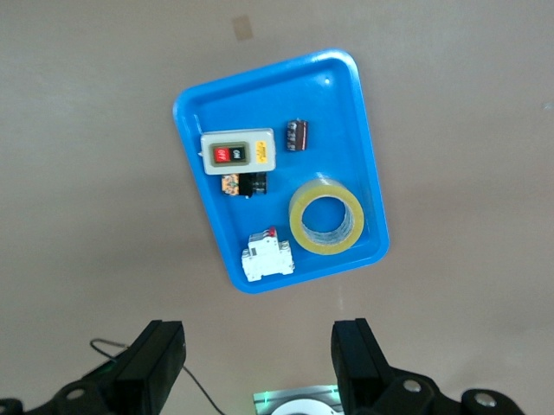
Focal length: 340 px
Prompt: Using depth, how far is the tape located at x=325, y=246 from the blue tray located at x=338, y=112?
A: 93.5 cm B: 33.7 cm C: 56.1 cm D: 20.2 cm
Response: D

Prompt: What's the z-distance of the blue tray located at x=338, y=112 from the camera?
A: 223.2 cm B: 105.5 cm C: 49.9 cm
Response: C

Prompt: Tell me the distance between the camera and the tape located at x=325, y=246.
A: 7.8 cm B: 27.3 cm C: 51.3 cm D: 14.6 cm
Response: C

Prompt: Give me the depth of the point at x=451, y=75.
A: 27.4 cm B: 48.8 cm C: 86.7 cm
Response: B

Prompt: How far into the scene is the point at x=291, y=201, counting from the camera?
A: 12.0 cm B: 52.4 cm C: 25.1 cm D: 109.5 cm
Response: B

Prompt: What depth does the camera see the point at x=100, y=43 at?
A: 26.7 cm B: 46.1 cm C: 15.4 cm
Response: B

